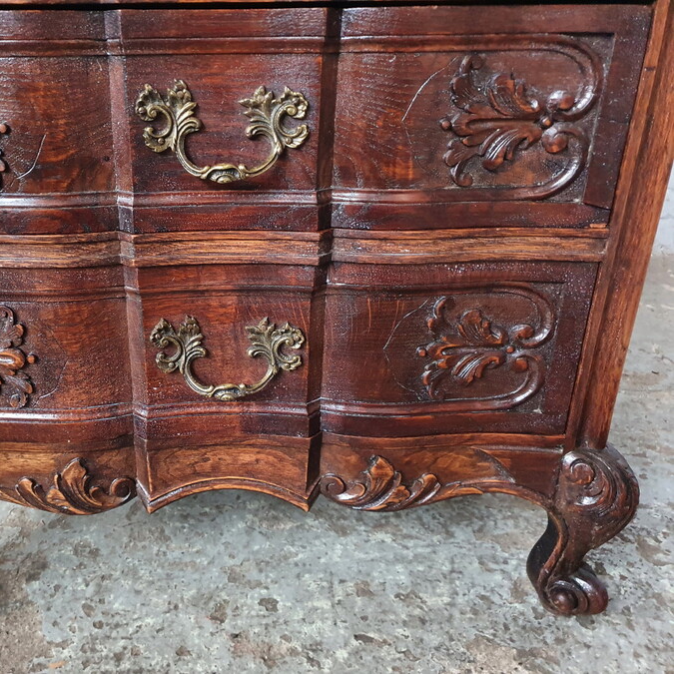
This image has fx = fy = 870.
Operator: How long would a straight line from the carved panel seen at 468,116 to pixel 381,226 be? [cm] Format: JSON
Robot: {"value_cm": 9.9}
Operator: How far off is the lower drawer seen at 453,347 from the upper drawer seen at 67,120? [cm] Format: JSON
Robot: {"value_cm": 34.8}
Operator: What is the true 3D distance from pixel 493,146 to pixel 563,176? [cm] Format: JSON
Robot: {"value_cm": 5.9}
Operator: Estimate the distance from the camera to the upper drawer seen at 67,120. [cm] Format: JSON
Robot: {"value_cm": 63.2}
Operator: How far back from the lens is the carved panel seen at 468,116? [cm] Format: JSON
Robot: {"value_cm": 63.3}
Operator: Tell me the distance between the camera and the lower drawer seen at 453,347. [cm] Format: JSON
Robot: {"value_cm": 70.1}
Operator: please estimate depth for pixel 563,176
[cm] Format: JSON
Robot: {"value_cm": 65.2}
